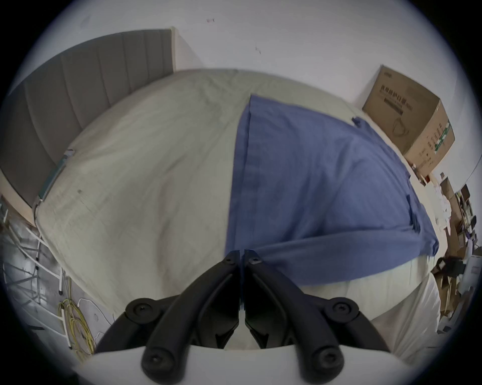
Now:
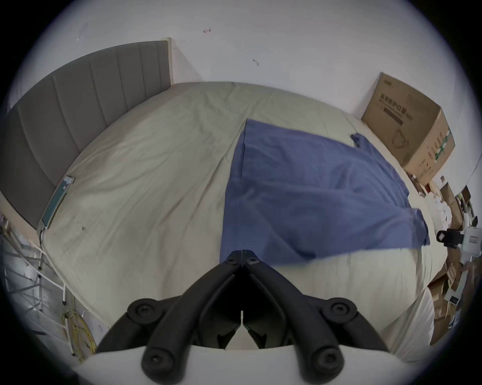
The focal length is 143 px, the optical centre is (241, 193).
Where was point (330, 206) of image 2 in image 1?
[336, 168]
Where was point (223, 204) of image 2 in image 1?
[231, 157]
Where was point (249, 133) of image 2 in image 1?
[254, 106]
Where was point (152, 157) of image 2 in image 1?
[158, 123]
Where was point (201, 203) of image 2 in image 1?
[208, 156]
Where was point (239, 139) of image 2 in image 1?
[244, 109]
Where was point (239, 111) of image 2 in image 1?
[243, 90]
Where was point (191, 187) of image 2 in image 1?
[197, 143]
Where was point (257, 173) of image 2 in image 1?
[264, 135]
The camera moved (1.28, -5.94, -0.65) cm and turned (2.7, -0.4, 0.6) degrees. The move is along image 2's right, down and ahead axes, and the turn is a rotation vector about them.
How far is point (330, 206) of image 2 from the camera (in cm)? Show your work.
In image 1: (336, 168)
Lens distortion: too large to triangulate
Estimated depth ≈ 22.6 cm
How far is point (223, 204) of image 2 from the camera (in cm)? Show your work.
In image 1: (231, 157)
Lens distortion: small
With the camera's turn undone = (231, 157) rotated by (-2.7, 0.4, -0.6) degrees = (232, 164)
Shift in y = 164 − 204 = -40 px
Pixels from centre = 164 − 193 = -29 px
Depth = (focal length × move down − pixels from centre × move ahead) / shift = (143 × (-5.94) − (-29) × (-0.65)) / (-40) = (-849.42 − 18.85) / (-40) = -868.27 / (-40) = 21.7 cm
